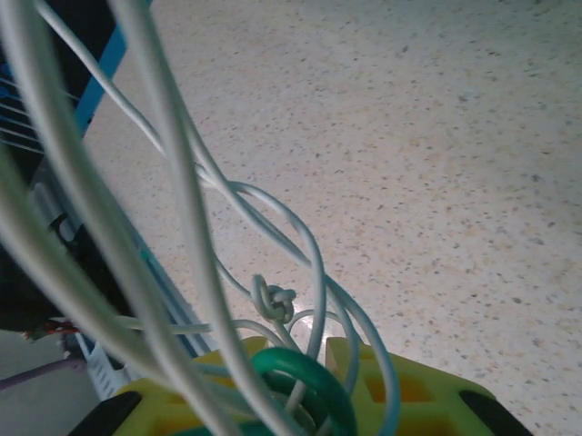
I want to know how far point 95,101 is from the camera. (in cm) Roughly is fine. ~55 cm.
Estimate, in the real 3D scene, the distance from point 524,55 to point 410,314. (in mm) ~183 mm.
